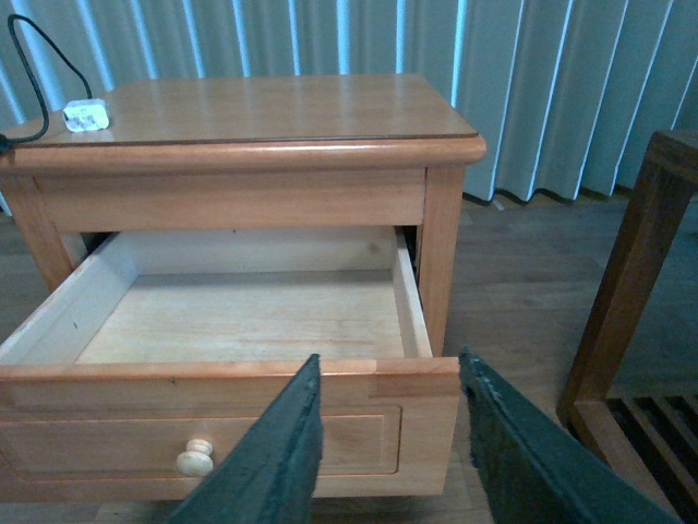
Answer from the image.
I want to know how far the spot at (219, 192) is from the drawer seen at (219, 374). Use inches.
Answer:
8.2
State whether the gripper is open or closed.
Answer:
The gripper is open.
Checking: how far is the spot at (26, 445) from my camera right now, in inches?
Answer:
12.4
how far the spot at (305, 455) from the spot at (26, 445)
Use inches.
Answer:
13.5
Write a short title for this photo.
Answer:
Empty Drawer Pulled Open
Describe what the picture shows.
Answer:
A wooden table with an empty drawer pulled out stands in front of a pleated curtain, with a small white device and a black cable on top and dark gripper fingers in the foreground.
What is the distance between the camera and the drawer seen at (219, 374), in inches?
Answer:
11.0
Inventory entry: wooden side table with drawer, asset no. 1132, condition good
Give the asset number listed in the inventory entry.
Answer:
The asset number is 1132.
